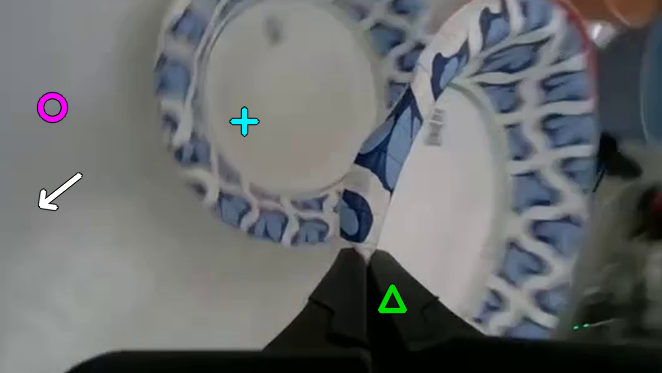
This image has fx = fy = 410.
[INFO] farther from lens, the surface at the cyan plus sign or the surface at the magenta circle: the surface at the cyan plus sign
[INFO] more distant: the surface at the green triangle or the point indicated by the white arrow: the point indicated by the white arrow
